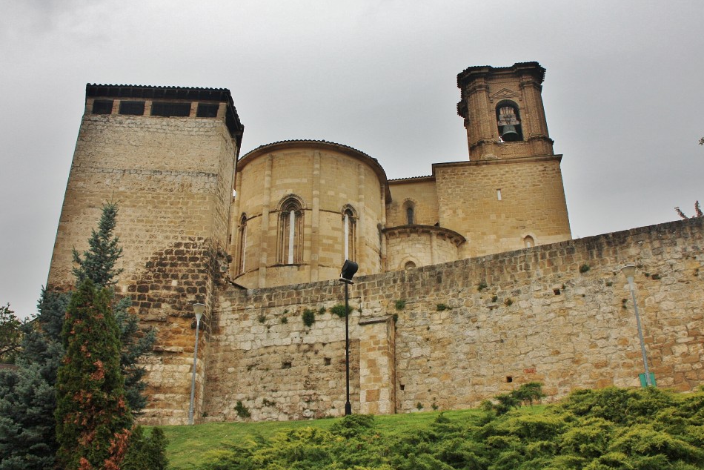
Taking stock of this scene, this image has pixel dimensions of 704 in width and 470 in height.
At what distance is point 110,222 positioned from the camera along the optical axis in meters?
17.1

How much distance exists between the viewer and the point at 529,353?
53.6 ft

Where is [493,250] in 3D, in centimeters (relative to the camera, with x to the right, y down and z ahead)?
(640, 69, 3106)

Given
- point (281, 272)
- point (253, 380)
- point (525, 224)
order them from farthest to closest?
point (525, 224) > point (281, 272) > point (253, 380)

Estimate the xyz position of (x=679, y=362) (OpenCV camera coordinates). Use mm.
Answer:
(7015, 2735, 14660)

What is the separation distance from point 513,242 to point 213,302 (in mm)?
15743

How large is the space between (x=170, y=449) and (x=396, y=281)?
7714 mm

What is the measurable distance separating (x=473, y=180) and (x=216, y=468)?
78.4 feet

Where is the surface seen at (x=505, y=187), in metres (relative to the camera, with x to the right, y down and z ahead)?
(7.30, -2.23, 32.57)

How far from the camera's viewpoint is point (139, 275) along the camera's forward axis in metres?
20.1

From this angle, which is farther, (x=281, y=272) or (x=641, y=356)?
(x=281, y=272)

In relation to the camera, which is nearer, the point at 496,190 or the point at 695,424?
the point at 695,424

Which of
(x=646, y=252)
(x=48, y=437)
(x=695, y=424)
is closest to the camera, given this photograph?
(x=695, y=424)

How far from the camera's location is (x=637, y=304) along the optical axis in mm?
15510

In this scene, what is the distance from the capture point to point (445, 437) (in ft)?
37.2

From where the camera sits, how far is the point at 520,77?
38.2 m

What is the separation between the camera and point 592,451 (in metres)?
9.69

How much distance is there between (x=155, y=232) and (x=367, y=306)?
275 inches

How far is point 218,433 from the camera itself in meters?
14.8

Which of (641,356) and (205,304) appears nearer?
(641,356)

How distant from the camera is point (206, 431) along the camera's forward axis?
15264mm

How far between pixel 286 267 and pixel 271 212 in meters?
2.74

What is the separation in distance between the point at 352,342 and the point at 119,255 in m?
6.50
